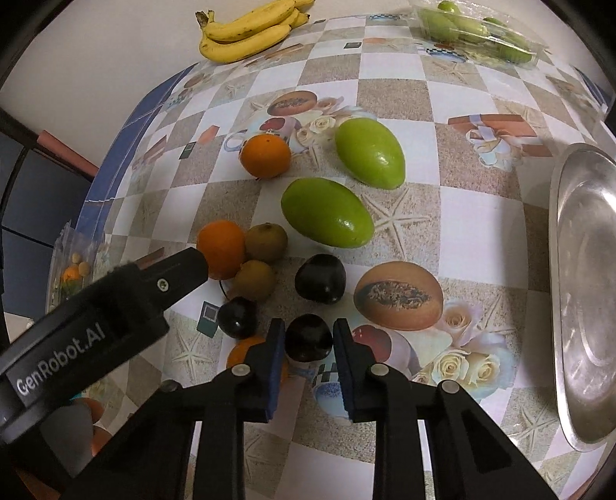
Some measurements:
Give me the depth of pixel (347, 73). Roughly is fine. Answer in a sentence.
The depth of pixel (347, 73) is 20 centimeters.

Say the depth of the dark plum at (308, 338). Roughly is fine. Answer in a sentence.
The camera sees the dark plum at (308, 338) at a depth of 12 centimeters.

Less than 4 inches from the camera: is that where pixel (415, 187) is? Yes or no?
no

